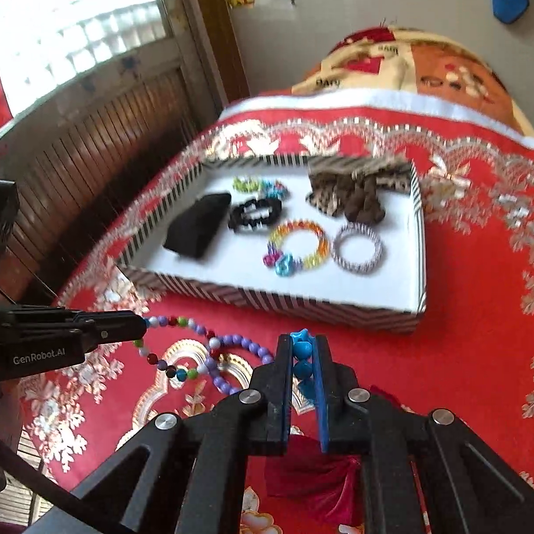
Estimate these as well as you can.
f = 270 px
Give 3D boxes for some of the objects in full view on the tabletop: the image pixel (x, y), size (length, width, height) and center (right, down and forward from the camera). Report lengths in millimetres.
striped white box: [405, 319]; [358, 243, 36]; [-8, -61, 309] mm

